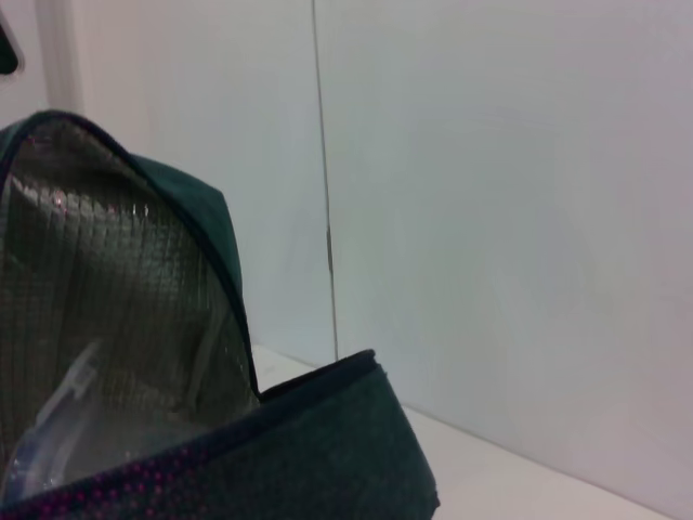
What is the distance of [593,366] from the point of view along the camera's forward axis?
1.375 ft

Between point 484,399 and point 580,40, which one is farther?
point 484,399

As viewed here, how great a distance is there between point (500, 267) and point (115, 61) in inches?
25.61

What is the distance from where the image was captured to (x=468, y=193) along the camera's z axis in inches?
18.30

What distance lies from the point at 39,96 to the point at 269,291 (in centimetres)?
71.1

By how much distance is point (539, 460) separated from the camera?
46.9 centimetres

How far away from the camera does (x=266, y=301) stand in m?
0.69

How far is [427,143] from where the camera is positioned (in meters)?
0.48

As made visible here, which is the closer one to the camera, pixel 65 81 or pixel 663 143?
pixel 663 143

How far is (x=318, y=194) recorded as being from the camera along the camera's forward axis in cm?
59.2

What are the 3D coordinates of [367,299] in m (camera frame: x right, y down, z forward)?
(0.012, 0.032, 0.570)

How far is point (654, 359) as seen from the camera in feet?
1.27

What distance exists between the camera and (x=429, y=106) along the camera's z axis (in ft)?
1.56

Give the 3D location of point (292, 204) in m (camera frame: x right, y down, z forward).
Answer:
(-0.058, -0.056, 0.624)

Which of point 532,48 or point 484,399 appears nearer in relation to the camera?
point 532,48

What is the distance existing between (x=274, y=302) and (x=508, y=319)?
0.965ft

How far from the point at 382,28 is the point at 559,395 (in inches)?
11.60
